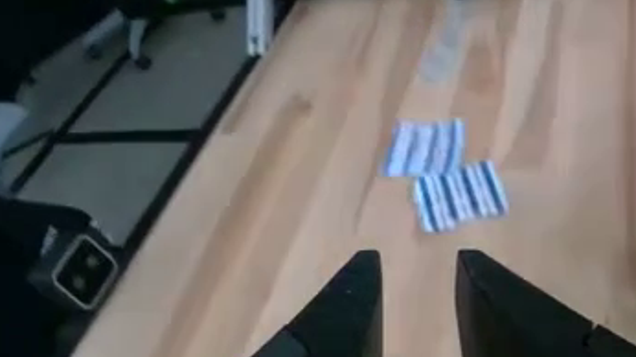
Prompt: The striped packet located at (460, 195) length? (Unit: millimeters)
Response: Looks like 63 mm.

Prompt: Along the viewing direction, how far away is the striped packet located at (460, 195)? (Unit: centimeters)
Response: Approximately 43.5 cm.

